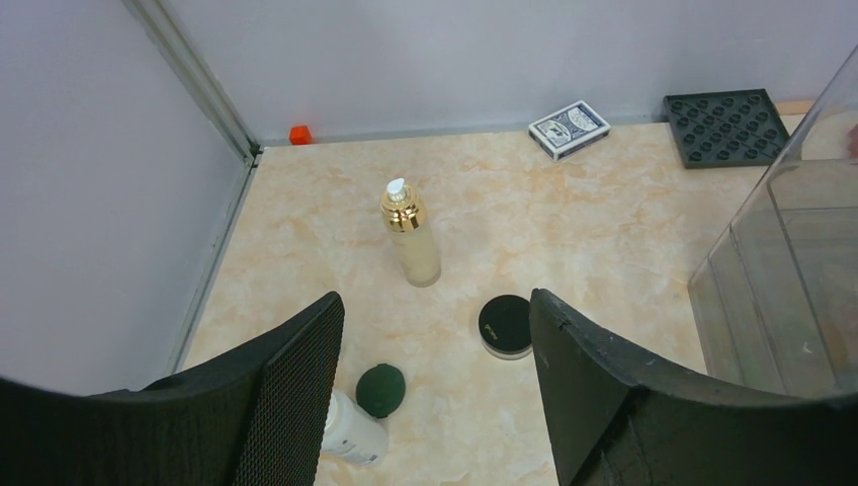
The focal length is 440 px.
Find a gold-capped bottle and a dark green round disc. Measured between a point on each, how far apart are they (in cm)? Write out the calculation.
Gold-capped bottle: pixel (403, 210), depth ≈ 40.5 cm
Dark green round disc: pixel (379, 394), depth ≈ 44.0 cm
Gap across the image ≈ 18.5 cm
Depth gap = 44.0 - 40.5 = 3.5 cm
Total distance = sqrt(gap across the image^2 + depth gap^2) = sqrt(18.5^2 + 3.5^2) = 18.8 cm
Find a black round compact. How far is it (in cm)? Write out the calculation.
Location: (505, 314)
Opposite edges: (502, 296), (506, 358)
Span in pixels = sqrt((506 - 502)^2 + (358 - 296)^2) = 62 px
True span ≈ 6.4 cm
Distance from the camera = focal length * true span / span in pixels = 440 * 6.4 / 62 = 45.4 cm
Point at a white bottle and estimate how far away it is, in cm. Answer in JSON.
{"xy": [355, 434], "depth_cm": 33.5}
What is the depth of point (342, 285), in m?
0.53
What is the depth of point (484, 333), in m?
0.44
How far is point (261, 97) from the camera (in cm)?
64.9
